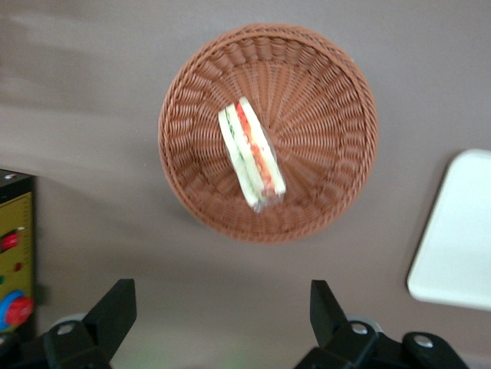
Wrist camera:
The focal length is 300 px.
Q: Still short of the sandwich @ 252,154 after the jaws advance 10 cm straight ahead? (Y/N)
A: Y
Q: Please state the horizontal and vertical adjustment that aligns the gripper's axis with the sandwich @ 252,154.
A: right by 1.9 cm; up by 6.0 cm
